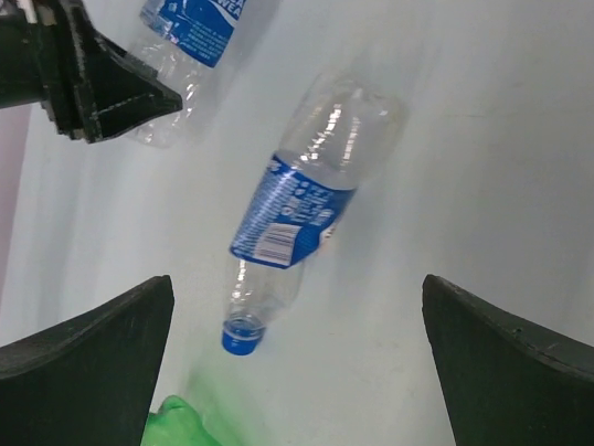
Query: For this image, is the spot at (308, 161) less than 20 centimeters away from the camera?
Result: no
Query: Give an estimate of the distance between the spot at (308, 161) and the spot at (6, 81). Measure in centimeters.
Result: 20.2 centimeters
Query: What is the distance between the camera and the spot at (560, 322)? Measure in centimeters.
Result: 23.0 centimeters
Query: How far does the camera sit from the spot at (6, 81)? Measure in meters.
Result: 0.279 meters
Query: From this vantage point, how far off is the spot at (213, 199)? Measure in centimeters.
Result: 41.6 centimeters
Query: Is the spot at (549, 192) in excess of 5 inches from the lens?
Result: yes
